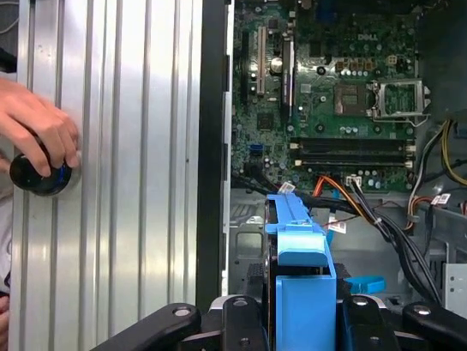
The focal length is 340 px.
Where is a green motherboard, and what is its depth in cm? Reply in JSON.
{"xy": [328, 131], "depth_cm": 44.2}
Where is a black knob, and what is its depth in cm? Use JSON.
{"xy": [23, 174], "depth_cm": 40.6}
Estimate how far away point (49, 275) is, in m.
0.453
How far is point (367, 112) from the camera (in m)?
0.442
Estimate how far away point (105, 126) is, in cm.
46.1
